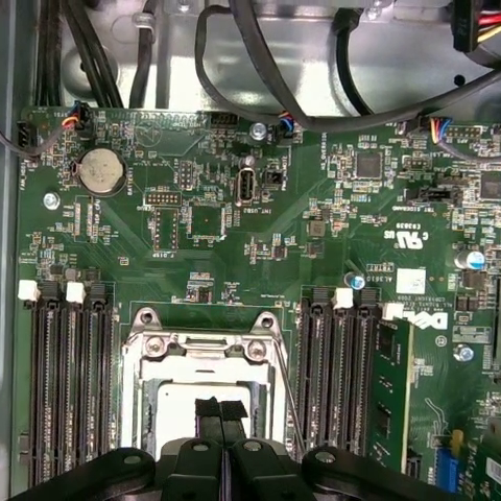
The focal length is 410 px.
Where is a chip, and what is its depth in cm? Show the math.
Pixel: (492, 183)
Edge pixels: (492, 172), (492, 199)
Span in pixels = 199 - 172 = 27 px
Actual span ≈ 1.3 cm
Distance from the camera = focal length · actual span / span in pixels = 410 · 1.3 / 27 = 19.7 cm
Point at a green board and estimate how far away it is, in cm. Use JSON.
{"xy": [171, 245], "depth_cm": 19.2}
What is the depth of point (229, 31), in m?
0.203
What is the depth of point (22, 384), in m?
0.193
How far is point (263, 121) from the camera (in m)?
0.161
